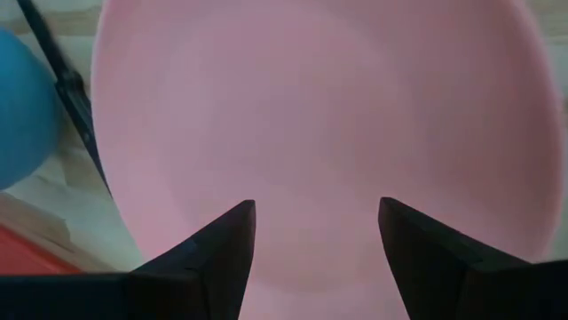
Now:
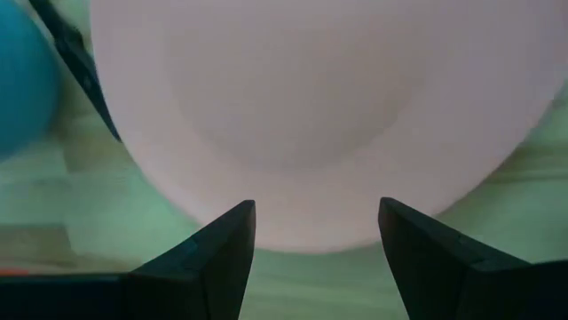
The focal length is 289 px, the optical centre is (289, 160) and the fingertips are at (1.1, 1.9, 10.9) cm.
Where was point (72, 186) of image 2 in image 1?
[71, 195]
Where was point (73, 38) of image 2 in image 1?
[74, 86]
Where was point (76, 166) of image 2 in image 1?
[73, 182]
